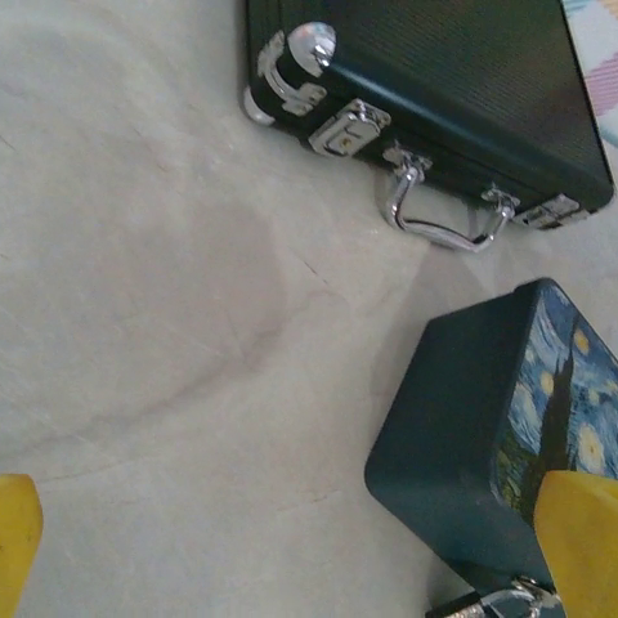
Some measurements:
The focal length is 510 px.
> For a student exercise: find the displacement, in the gripper frame, from the fingertips to the briefcase at (x=460, y=95). Answer in a sentence.
The move is 0.098m to the right, 0.057m up and 0.234m forward.
